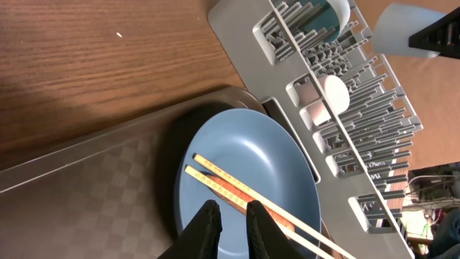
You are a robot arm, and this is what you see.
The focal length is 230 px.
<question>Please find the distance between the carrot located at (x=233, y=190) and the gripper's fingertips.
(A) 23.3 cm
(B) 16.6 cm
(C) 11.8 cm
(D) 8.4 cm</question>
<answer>(B) 16.6 cm</answer>
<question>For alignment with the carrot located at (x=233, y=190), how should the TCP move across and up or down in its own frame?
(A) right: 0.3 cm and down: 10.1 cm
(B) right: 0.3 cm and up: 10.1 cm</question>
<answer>(A) right: 0.3 cm and down: 10.1 cm</answer>
